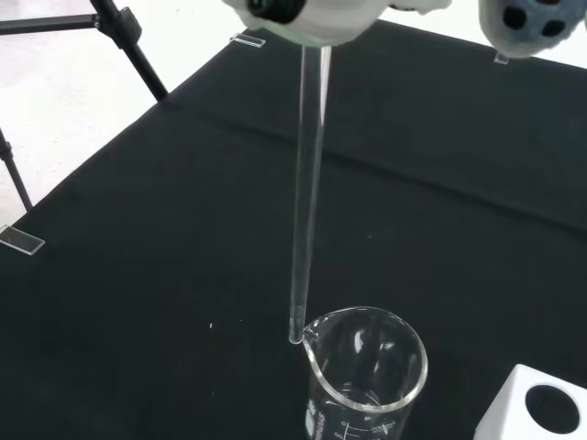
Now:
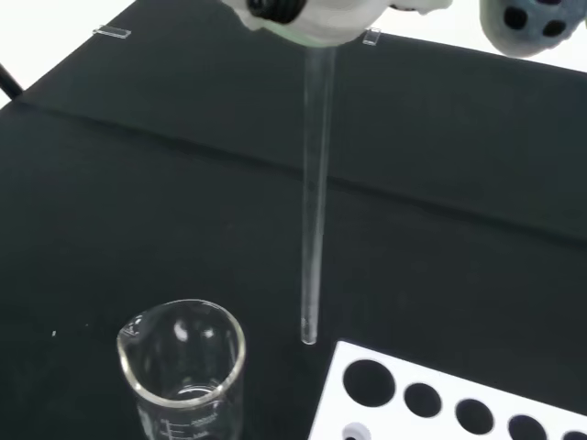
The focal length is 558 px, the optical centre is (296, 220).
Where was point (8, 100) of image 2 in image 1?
[155, 101]
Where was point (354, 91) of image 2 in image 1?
[487, 109]
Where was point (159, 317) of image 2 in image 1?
[336, 322]
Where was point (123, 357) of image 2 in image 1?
[310, 354]
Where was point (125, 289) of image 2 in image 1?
[274, 289]
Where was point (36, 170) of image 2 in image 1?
[186, 168]
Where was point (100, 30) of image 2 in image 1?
[237, 38]
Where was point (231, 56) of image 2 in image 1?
[361, 69]
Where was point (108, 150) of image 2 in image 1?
[250, 154]
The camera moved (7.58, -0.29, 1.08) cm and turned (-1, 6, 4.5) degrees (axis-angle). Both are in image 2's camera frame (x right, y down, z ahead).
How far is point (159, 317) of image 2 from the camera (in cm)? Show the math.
In image 1: (336, 322)
Lens distortion: small
Corrected for the turn = (336, 322) rotated by (1, -6, -4.5) degrees = (285, 311)
Shift in x = 285 − 159 = 126 px
Pixels from centre = 285 − 296 = -11 px
Depth = (focal length × move right − pixels from centre × move ahead) ÷ shift = (558 × 7.58 − (-11) × 1.08) ÷ 126 = (4229.64 − (-11.88)) ÷ 126 = 4241.52 ÷ 126 = 33.7 cm
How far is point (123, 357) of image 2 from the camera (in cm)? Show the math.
In image 1: (310, 354)
Lens distortion: small
Corrected for the turn = (310, 354) rotated by (1, -6, -4.5) degrees = (262, 345)
Shift in x = 262 − 123 = 139 px
Pixels from centre = 262 − 296 = -34 px
Depth = (focal length × move right − pixels from centre × move ahead) ÷ shift = (558 × 7.58 − (-34) × 1.08) ÷ 139 = (4229.64 − (-36.72)) ÷ 139 = 4266.36 ÷ 139 = 30.7 cm
